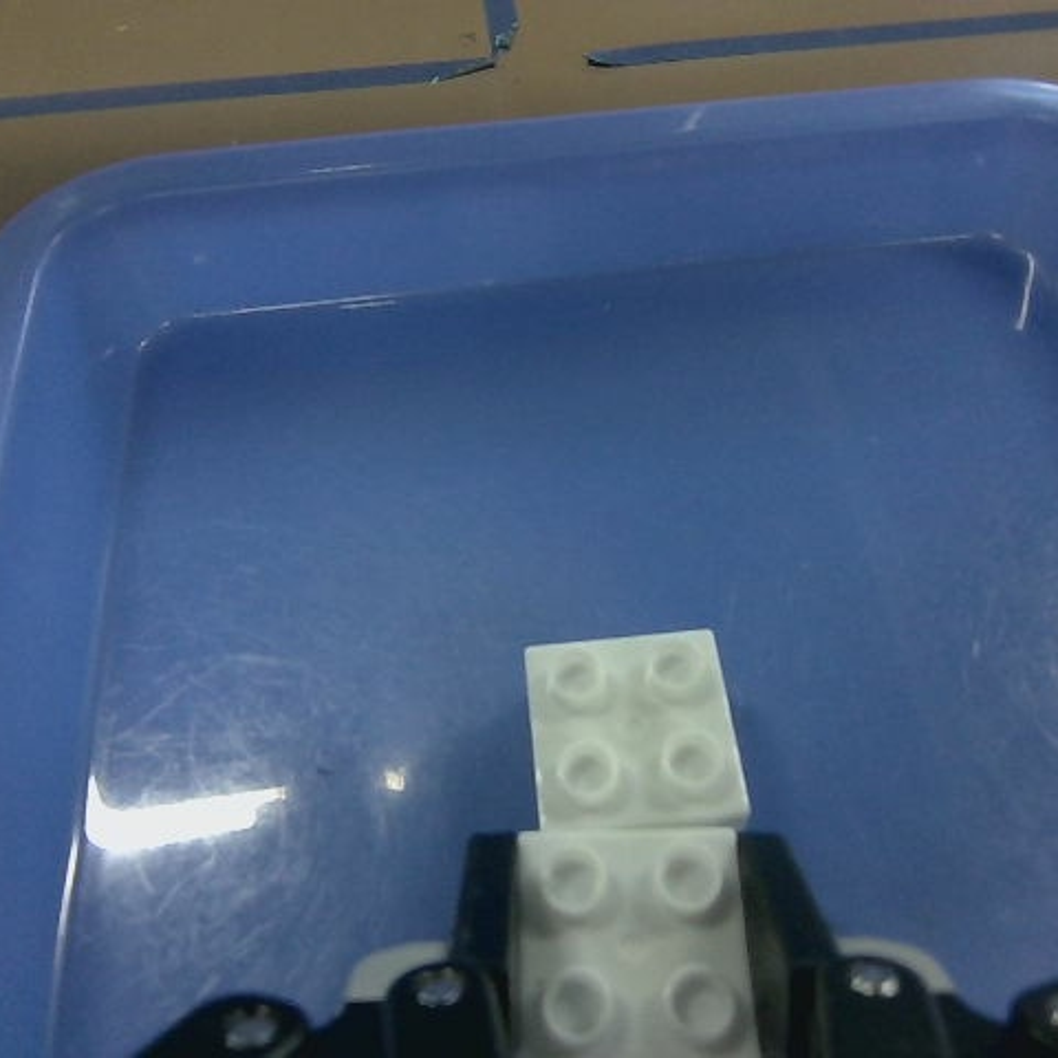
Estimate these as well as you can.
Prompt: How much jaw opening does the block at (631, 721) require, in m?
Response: 0.03 m

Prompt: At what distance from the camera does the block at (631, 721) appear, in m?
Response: 0.16 m

